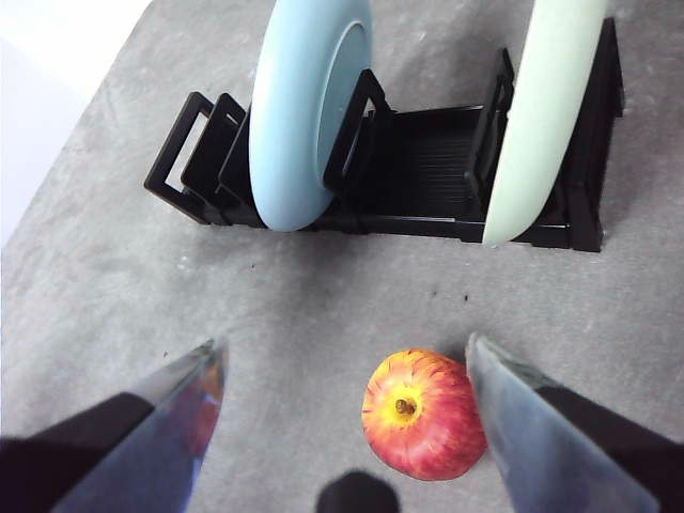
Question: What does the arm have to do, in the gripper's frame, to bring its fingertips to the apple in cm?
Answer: Right: 3.9 cm; down: 9.9 cm; forward: 9.1 cm

